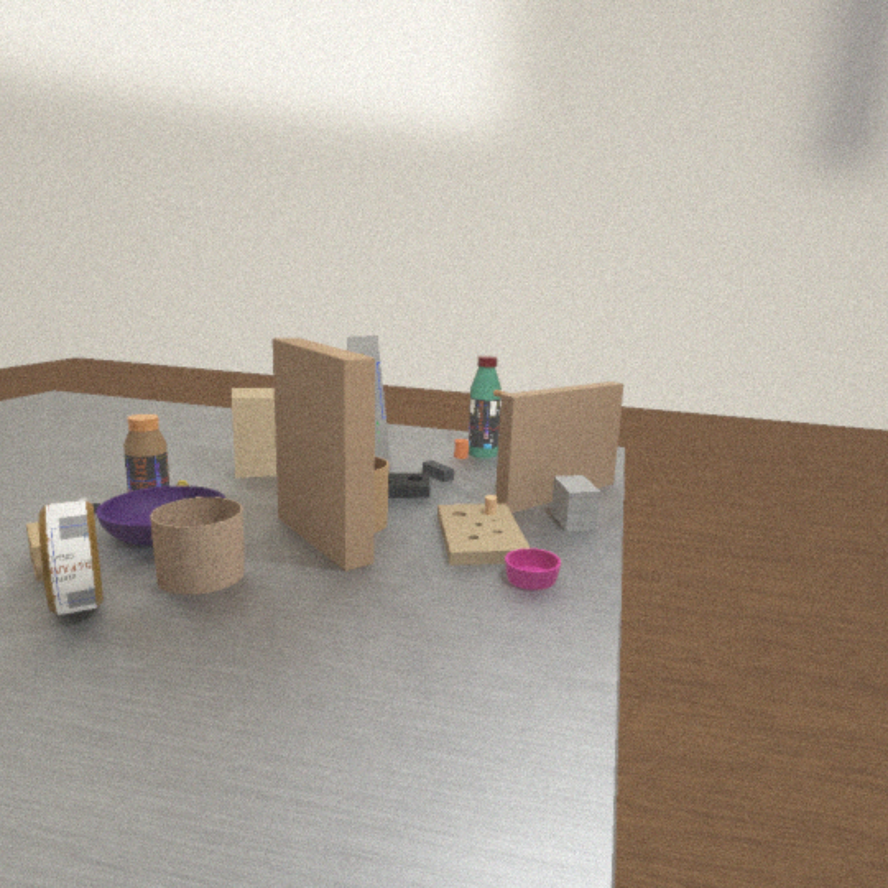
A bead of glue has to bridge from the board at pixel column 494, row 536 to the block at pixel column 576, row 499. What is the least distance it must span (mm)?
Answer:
57
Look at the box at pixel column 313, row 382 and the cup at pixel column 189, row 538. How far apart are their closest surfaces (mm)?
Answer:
71
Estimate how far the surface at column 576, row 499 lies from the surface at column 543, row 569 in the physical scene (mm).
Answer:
121
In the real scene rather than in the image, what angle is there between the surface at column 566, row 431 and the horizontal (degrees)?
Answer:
90
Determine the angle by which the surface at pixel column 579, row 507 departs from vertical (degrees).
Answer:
0
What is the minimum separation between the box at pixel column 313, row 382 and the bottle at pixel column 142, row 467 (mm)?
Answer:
142
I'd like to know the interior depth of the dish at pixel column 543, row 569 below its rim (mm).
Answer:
17
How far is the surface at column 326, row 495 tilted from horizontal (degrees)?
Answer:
90
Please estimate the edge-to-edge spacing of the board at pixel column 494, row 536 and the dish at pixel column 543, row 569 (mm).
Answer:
8
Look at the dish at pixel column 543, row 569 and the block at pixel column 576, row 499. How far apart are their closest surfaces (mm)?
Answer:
103
